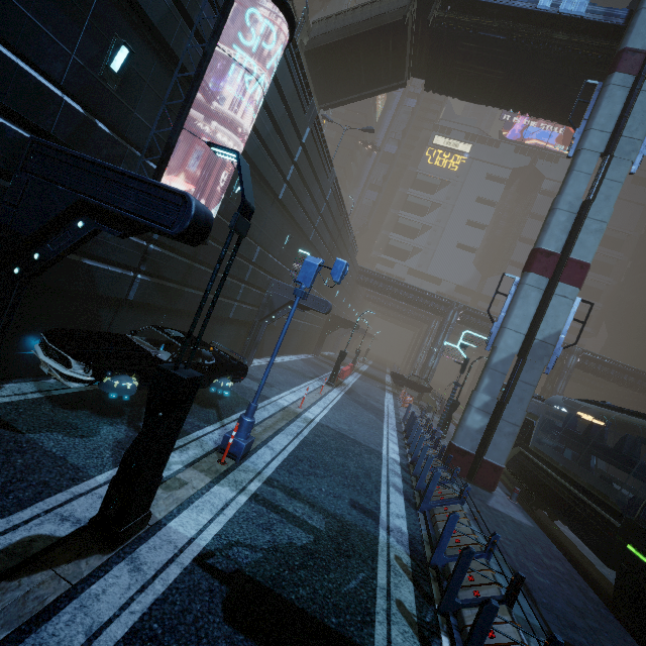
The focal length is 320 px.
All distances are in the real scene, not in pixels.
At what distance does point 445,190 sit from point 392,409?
7366cm

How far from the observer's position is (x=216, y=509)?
590 centimetres

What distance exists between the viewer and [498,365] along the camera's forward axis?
13562 mm

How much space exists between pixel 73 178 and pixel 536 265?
15.4m

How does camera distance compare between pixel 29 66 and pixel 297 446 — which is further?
pixel 297 446

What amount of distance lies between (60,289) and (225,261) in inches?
243

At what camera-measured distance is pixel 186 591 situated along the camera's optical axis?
419 centimetres

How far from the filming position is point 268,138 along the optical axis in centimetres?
1232

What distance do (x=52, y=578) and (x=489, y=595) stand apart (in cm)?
655

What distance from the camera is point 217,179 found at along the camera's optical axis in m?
10.9

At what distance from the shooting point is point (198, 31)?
791cm

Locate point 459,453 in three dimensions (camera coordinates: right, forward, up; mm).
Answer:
(5733, 13539, -5479)

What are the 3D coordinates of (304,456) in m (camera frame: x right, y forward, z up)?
(-0.55, 9.52, -3.94)

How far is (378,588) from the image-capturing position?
221 inches

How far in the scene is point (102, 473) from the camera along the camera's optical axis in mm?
5602

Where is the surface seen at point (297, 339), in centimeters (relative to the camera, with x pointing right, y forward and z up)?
(-224, 2814, -145)

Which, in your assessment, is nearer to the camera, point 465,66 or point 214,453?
point 214,453

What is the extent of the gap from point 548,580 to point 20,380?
45.2ft

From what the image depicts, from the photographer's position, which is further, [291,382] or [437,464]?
[291,382]

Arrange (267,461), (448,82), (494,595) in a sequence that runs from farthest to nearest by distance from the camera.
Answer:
(448,82), (267,461), (494,595)

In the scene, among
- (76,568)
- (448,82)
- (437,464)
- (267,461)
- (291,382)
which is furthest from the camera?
(448,82)

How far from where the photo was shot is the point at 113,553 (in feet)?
14.0

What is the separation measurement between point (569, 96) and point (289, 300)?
18.7 meters
